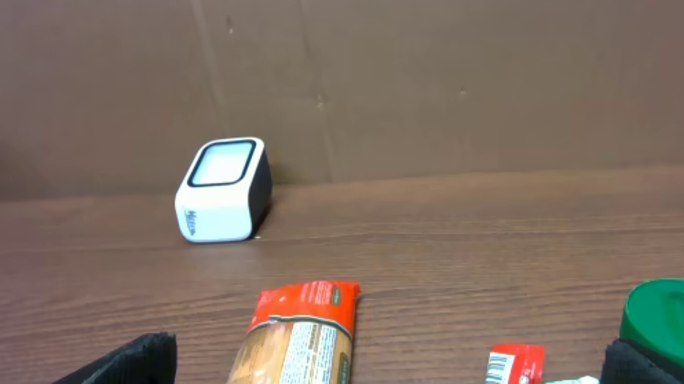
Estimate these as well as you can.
(1) Determine the physical width of the white barcode scanner at (222, 198).
Solution: 10.9 centimeters
(2) What distance is the red stick pack at (515, 362) from the camera at?
Solution: 27.4 centimeters
